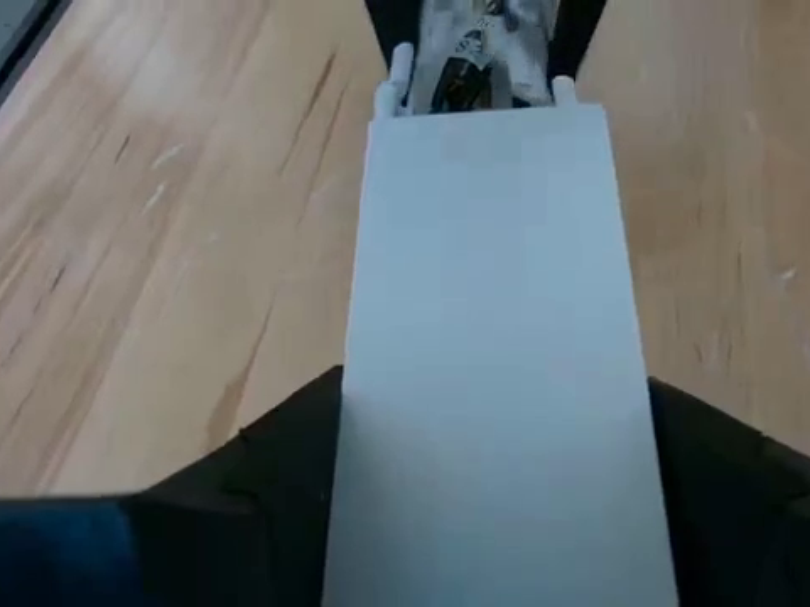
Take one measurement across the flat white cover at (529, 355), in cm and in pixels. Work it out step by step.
Physical size ~ 4.6 cm
Edges: (346, 355), (640, 355)
Size in pixels = 640 - 346 = 294 px
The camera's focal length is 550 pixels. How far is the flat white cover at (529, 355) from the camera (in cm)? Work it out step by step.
Distance from the camera = focal length * physical size / size in pixels = 550 * 4.6 / 294 = 8.6 cm
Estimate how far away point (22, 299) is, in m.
0.161
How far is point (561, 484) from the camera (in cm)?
7.7
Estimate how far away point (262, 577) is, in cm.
6.6
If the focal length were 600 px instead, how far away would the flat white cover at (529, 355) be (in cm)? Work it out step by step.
Distance from the camera = focal length * physical size / size in pixels = 600 * 4.6 / 294 = 9.4 cm
